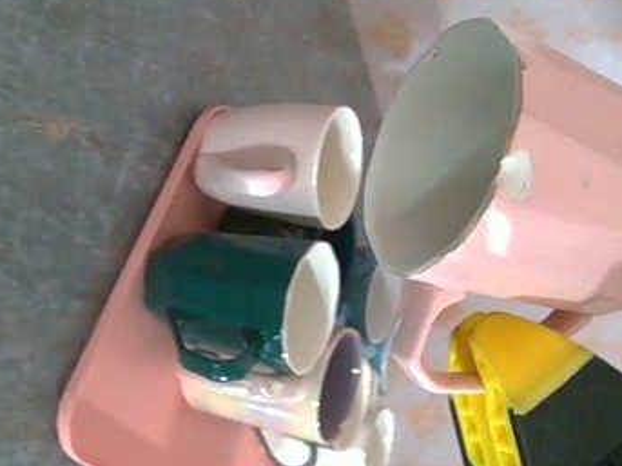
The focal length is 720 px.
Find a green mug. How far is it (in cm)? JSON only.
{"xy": [249, 303], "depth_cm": 42.4}
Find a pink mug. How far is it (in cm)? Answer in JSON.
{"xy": [602, 214], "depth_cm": 21.6}
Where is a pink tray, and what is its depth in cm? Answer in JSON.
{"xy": [127, 427], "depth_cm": 48.3}
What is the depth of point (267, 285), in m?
0.420
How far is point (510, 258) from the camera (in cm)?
21.8
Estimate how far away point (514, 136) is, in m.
0.197
